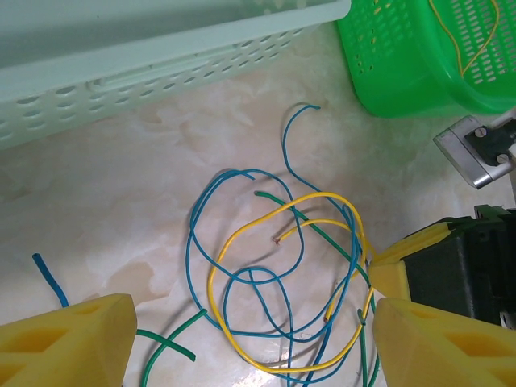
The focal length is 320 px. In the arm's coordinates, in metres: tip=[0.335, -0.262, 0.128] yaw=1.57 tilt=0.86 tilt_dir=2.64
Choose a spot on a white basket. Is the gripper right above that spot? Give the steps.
White basket: at (81, 60)
Going straight down, the gripper lands at: (163, 296)
Gap right in the image ≈ -0.057 m
Gap up in the image ≈ 0.086 m
Image right, in the arm's axes = (cos(yaw), sin(yaw)) = (cos(1.57), sin(1.57)) = (0.001, 1.000)
Image up, in the arm's axes = (-sin(yaw), cos(yaw)) = (-1.000, 0.001)
Move = gap right × image right + gap up × image up = -0.057 × (0.001, 1.000) + 0.086 × (-1.000, 0.001) = (-0.086, -0.057) m
New position = tip + move = (0.335, -0.262) + (-0.086, -0.057) = (0.249, -0.319) m
Length of the move = √((-0.086)² + (-0.057)²) = 0.103 m
Lined up (within 0.02 m)? 0.103 ≥ 0.02, so no
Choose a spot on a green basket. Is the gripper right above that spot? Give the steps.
Green basket: at (400, 52)
Going straight down, the gripper lands at: (163, 296)
Gap right in the image ≈ 0.144 m
Gap up in the image ≈ 0.177 m
Image right, in the arm's axes = (cos(yaw), sin(yaw)) = (cos(1.57), sin(1.57)) = (0.001, 1.000)
Image up, in the arm's axes = (-sin(yaw), cos(yaw)) = (-1.000, 0.001)
Move = gap right × image right + gap up × image up = 0.144 × (0.001, 1.000) + 0.177 × (-1.000, 0.001) = (-0.177, 0.144) m
New position = tip + move = (0.335, -0.262) + (-0.177, 0.144) = (0.158, -0.118) m
Length of the move = √((-0.177)² + 0.144²) = 0.228 m
Lined up (within 0.02 m)? 0.228 ≥ 0.02, so no
